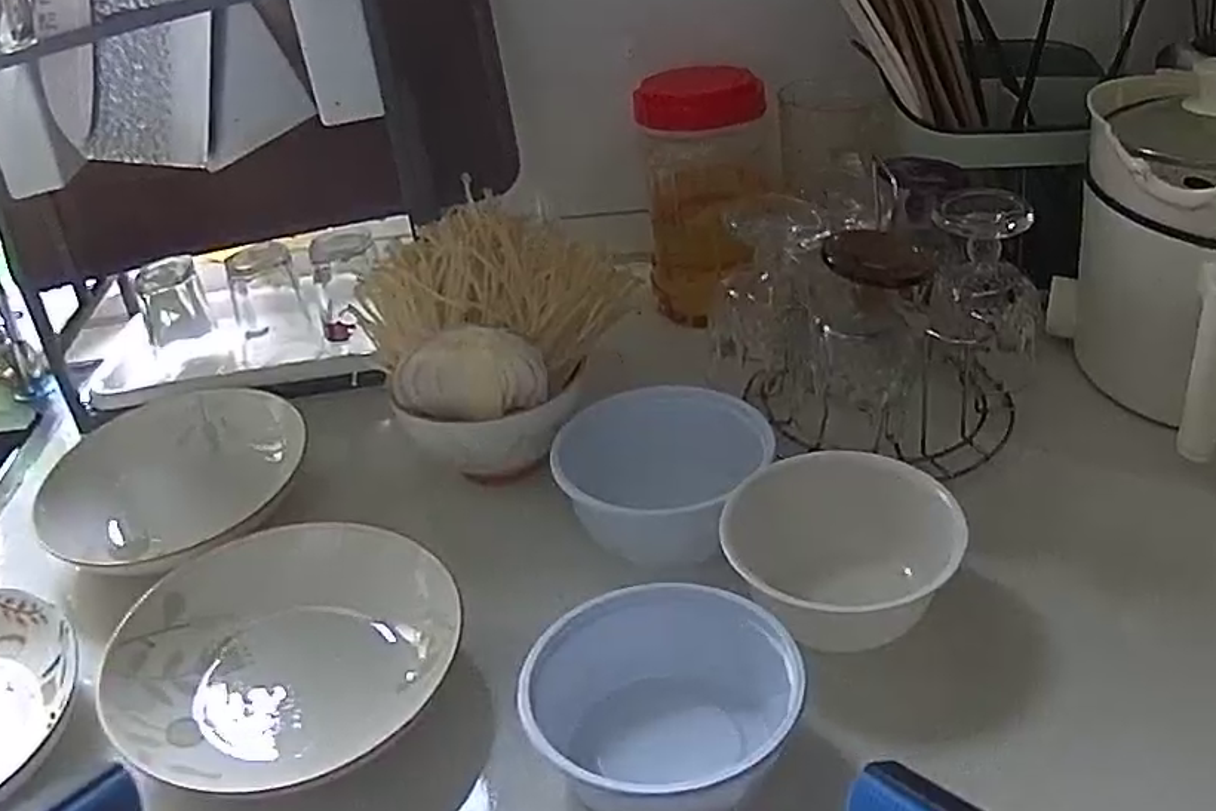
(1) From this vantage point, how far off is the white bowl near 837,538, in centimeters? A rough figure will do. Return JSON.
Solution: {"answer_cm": 56}
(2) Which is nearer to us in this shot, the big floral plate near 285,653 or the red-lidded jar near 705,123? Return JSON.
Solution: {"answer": "big floral plate"}
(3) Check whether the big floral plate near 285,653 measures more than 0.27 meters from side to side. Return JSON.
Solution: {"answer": false}
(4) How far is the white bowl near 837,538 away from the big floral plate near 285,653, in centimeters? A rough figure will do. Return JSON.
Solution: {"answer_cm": 29}
